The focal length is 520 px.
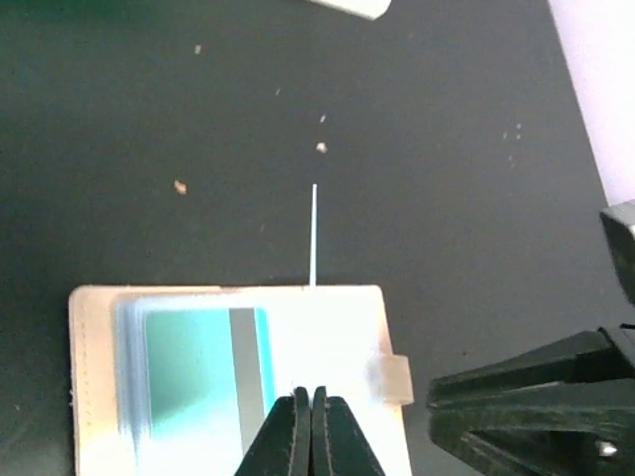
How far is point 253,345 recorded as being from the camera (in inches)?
8.01

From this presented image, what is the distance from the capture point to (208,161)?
0.723 ft

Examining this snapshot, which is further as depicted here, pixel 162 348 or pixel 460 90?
pixel 460 90

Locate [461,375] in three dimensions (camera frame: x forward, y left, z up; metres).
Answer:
(0.226, -0.063, -0.060)

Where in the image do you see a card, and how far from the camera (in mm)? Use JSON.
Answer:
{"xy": [313, 239], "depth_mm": 254}

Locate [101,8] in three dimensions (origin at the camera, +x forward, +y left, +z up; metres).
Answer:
(0.201, 0.085, 0.090)

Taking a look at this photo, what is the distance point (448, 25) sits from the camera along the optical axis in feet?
1.40

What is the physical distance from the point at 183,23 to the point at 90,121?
7.1 cm

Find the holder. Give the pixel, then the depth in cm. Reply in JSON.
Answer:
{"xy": [346, 320], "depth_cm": 24.9}

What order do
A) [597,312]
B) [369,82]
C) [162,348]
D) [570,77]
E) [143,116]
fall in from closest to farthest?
[162,348]
[143,116]
[369,82]
[597,312]
[570,77]

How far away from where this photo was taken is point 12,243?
0.16 metres

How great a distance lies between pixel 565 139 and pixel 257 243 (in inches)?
18.54

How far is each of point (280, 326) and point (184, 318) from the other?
4.6cm

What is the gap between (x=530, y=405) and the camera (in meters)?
0.19

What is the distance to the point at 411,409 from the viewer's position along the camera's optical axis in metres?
0.28

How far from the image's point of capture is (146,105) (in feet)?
0.67

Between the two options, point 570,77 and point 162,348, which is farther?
point 570,77

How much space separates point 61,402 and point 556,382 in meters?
0.19

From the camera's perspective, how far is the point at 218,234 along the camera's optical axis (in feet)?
0.70
